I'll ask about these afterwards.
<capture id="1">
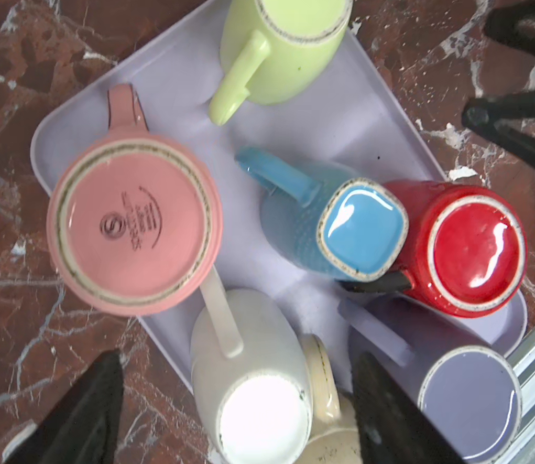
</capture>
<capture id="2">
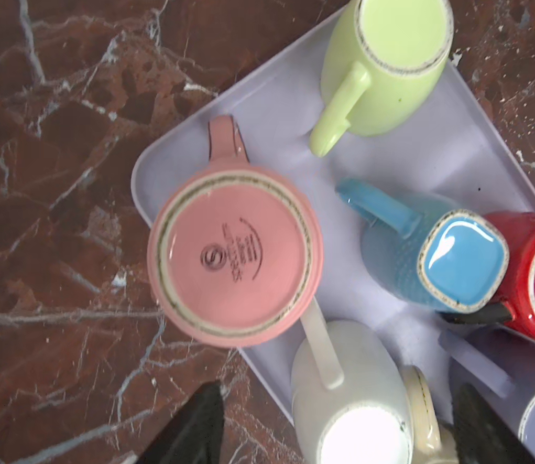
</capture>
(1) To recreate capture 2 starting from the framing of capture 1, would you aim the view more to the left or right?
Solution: left
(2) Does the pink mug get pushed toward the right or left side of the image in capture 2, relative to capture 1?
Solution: right
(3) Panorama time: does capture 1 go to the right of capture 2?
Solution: yes
